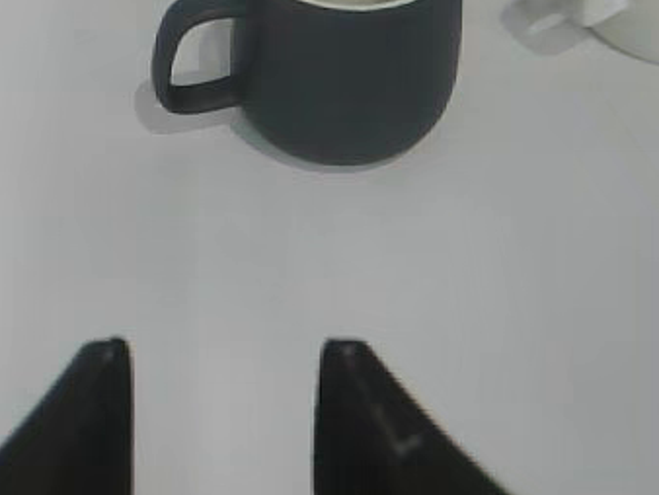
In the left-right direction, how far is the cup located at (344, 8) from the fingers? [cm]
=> Right by 4.4cm
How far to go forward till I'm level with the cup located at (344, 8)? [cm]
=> 21.3cm
